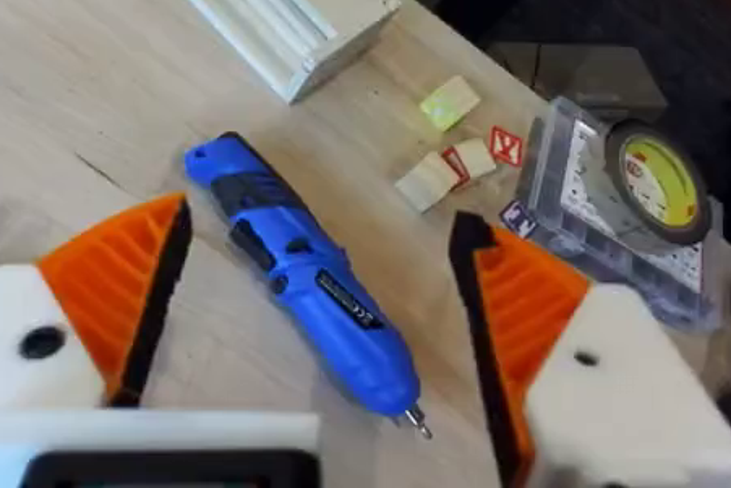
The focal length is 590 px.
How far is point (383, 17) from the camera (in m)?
0.446
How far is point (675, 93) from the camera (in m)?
2.242
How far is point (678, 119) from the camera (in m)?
2.177
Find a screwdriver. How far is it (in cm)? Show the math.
Position in the image: (302, 276)
Edges: (211, 141), (427, 435)
Size in pixels = √((427 − 211)² + (435 − 141)²) = 365 px
Actual size ≈ 23.0 cm
Depth = focal length × actual size / size in pixels = 590 × 23.0 / 365 = 37.2 cm
